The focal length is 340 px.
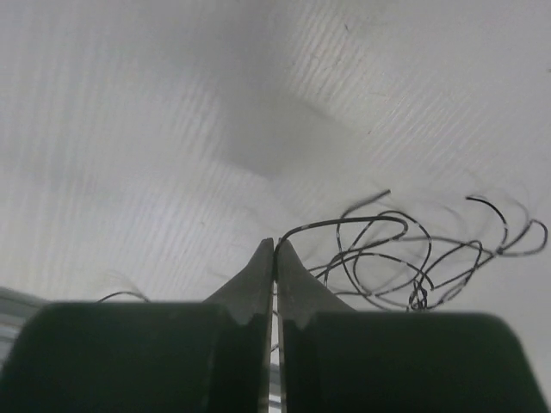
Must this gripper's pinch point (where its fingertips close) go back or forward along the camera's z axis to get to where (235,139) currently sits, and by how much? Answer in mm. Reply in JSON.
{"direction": "forward", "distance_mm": 21}

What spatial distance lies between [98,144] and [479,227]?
0.752 ft

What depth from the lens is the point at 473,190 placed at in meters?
0.200

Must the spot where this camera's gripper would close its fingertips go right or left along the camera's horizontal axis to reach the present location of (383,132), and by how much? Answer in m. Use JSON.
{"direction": "right", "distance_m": 0.056}

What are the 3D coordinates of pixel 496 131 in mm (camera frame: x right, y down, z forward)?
(118, -43, 181)

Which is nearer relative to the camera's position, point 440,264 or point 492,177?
point 492,177

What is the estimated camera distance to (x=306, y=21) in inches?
5.71

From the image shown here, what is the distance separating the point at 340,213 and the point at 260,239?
5.1 centimetres

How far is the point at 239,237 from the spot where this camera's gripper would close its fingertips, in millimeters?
59

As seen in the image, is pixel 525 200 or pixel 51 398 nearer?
pixel 51 398

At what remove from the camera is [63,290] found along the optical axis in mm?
214

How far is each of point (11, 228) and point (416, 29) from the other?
0.766 ft

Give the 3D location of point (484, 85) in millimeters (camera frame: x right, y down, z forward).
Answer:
(103, -62, 167)

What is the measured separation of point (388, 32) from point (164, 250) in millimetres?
168

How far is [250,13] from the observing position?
0.141 metres

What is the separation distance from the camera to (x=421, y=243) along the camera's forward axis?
0.219 m

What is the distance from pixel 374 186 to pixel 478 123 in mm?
63

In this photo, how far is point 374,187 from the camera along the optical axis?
193 millimetres

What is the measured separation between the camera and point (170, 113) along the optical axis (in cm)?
16.0

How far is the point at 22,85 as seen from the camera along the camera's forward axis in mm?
147

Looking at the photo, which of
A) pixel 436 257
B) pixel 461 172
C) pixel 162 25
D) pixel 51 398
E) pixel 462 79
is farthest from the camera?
pixel 436 257

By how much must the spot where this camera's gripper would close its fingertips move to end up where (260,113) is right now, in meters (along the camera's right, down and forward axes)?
(-0.008, -0.065, 0.015)

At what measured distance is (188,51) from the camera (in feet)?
0.480

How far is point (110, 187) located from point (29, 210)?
0.048m

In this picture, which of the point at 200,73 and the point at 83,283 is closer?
the point at 200,73

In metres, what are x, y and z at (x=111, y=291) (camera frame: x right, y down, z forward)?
(-0.110, 0.054, 0.218)

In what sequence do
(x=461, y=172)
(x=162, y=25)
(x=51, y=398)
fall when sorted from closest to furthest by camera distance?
(x=51, y=398), (x=162, y=25), (x=461, y=172)
